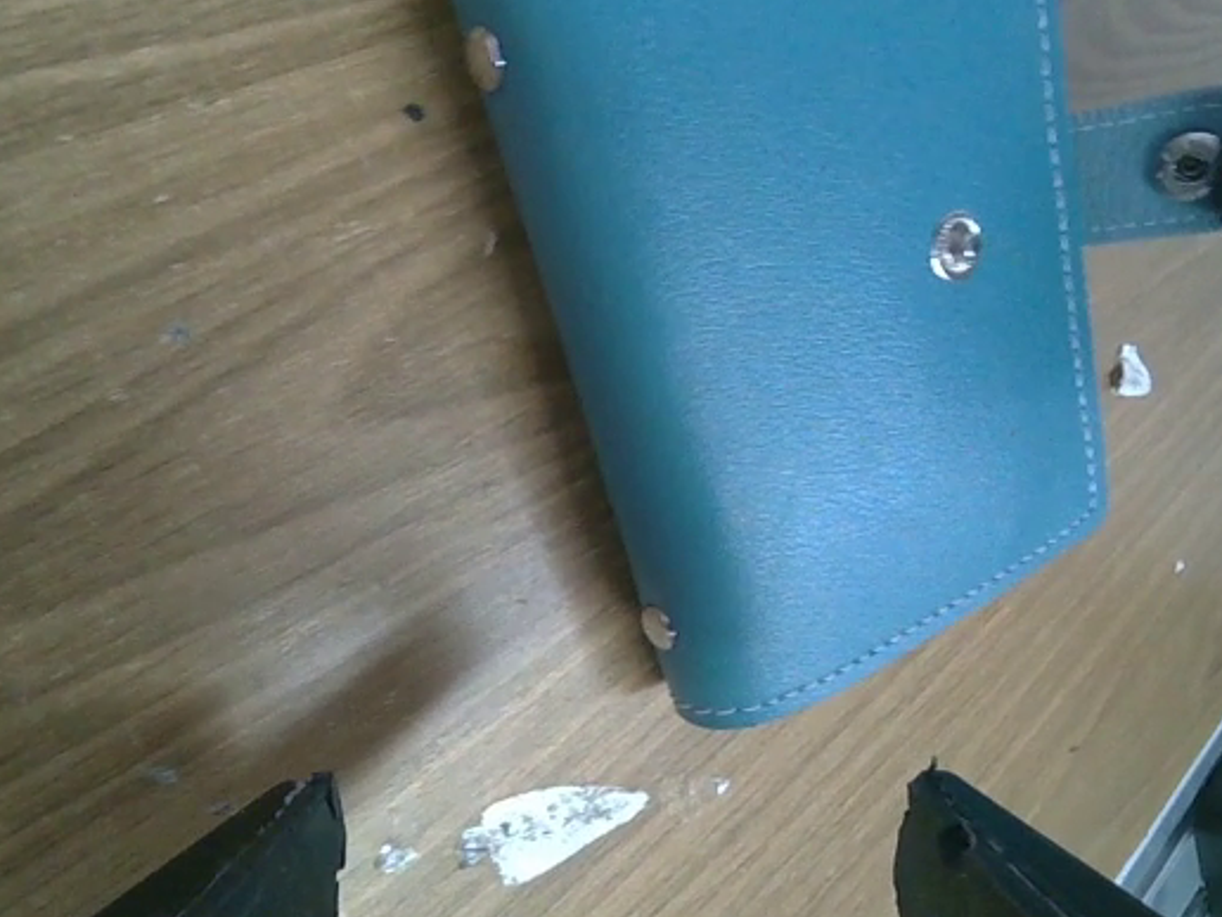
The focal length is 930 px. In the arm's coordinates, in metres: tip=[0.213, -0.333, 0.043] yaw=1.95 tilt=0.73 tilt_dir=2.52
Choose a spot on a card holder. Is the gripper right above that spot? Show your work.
Card holder: at (811, 183)
Going straight down, the gripper lands at: (465, 750)
Gap right in the image: about 0.033 m
Gap up in the image: about 0.071 m
Image right, in the arm's axes = (cos(yaw), sin(yaw)) = (cos(1.95), sin(1.95)) = (-0.370, 0.929)
Image up, in the arm's axes = (-sin(yaw), cos(yaw)) = (-0.929, -0.370)
Move = gap right * image right + gap up * image up = 0.033 * (-0.370, 0.929) + 0.071 * (-0.929, -0.370) = (-0.078, 0.004) m
Target = tip + move = (0.213, -0.333) + (-0.078, 0.004) = (0.135, -0.329) m
Length of the move = sqrt((-0.078)^2 + 0.004^2) = 0.078 m
Lined up (within 0.02 m)? 0.078 >= 0.02, so no
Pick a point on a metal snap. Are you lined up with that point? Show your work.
Metal snap: at (957, 238)
Going straight down, the gripper lands at: (465, 750)
Gap right in the image: about 0.055 m
Gap up in the image: about 0.066 m
Image right, in the arm's axes = (cos(yaw), sin(yaw)) = (cos(1.95), sin(1.95)) = (-0.370, 0.929)
Image up, in the arm's axes = (-sin(yaw), cos(yaw)) = (-0.929, -0.370)
Move = gap right * image right + gap up * image up = 0.055 * (-0.370, 0.929) + 0.066 * (-0.929, -0.370) = (-0.082, 0.027) m
Target = tip + move = (0.213, -0.333) + (-0.082, 0.027) = (0.131, -0.306) m
Length of the move = sqrt((-0.082)^2 + 0.027^2) = 0.086 m
Lined up (within 0.02 m)? 0.086 >= 0.02, so no
